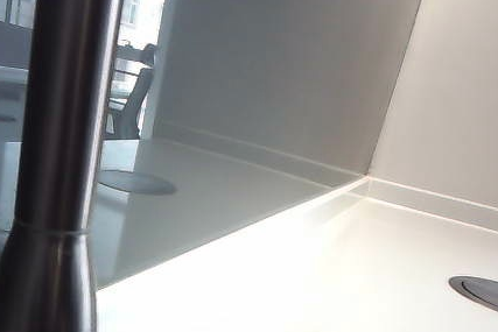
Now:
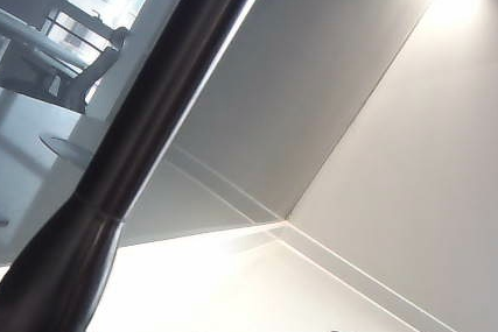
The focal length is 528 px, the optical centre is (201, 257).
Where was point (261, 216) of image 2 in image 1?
[338, 179]
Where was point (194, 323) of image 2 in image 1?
[281, 314]
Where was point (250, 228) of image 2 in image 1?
[328, 195]
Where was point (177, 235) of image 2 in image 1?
[240, 227]
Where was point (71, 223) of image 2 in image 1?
[23, 251]
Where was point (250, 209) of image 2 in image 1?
[323, 175]
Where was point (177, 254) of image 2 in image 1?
[244, 246]
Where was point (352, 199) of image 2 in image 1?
[433, 129]
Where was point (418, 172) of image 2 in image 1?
out of view
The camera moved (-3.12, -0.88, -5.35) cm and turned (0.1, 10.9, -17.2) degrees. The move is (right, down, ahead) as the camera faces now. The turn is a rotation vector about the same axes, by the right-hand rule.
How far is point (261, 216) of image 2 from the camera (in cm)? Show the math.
Same point in image 1: (338, 179)
Lens distortion: small
With the camera's turn undone = (338, 179) rotated by (-0.1, -10.9, 17.2) degrees = (252, 210)
Parallax in x = 252 - 261 = -9 px, too small to triangulate
Estimated depth ≈ 104.9 cm
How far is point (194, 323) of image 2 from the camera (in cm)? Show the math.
Same point in image 1: (281, 314)
Lens distortion: small
With the camera's turn undone = (281, 314) rotated by (-0.1, -10.9, 17.2) degrees = (161, 321)
Parallax in x = 161 - 194 = -33 px
Pixels from centre = 161 - 201 = -40 px
Depth = (focal length * move right - pixels from centre * move ahead) / parallax = (528 * (-3.12) - (-40) * (-5.35)) / (-33) = (-1647.36 - 214) / (-33) = -1861.36 / (-33) = 56.4 cm
